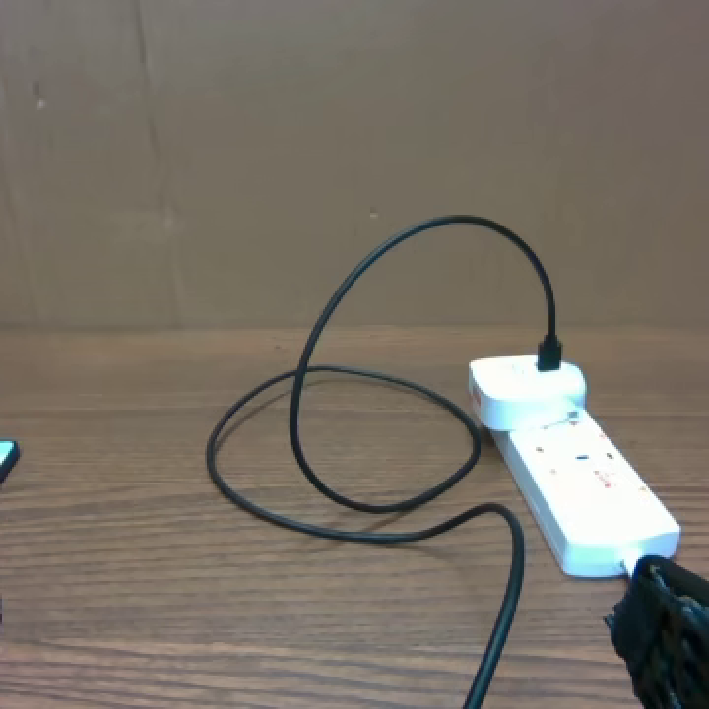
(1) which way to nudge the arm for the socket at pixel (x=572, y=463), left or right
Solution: right
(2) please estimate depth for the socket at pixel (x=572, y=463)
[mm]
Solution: 372
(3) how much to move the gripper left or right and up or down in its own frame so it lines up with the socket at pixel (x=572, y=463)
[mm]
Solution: 146 to the right and 143 down
